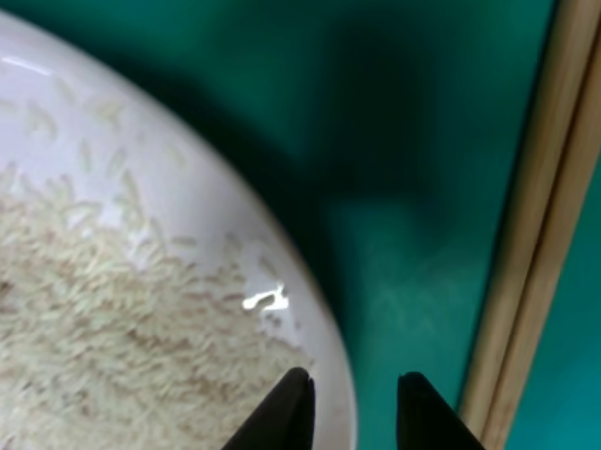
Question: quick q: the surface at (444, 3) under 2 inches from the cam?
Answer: No.

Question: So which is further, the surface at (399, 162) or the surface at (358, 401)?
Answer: The surface at (358, 401) is deeper.

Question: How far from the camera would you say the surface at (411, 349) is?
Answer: That's 4.8 inches.

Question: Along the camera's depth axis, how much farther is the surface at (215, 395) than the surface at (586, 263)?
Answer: Around 1.0 inches deeper.

